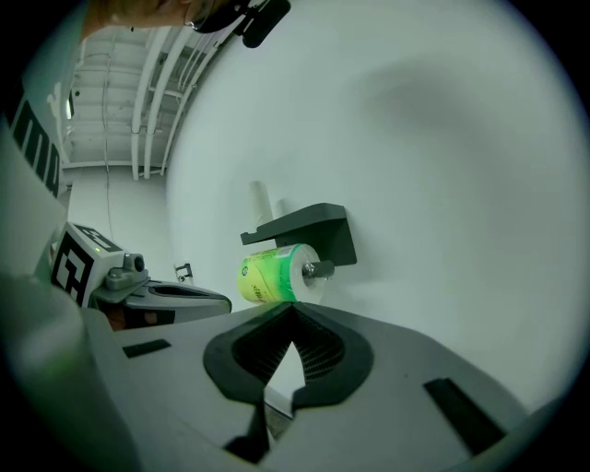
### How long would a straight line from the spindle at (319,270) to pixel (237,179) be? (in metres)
approximately 0.362 metres

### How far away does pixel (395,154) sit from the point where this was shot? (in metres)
approximately 0.153 metres

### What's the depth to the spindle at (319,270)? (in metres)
approximately 0.164 metres

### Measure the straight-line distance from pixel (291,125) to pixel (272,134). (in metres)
approximately 0.057 metres

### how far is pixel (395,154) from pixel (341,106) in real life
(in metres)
approximately 0.128 metres

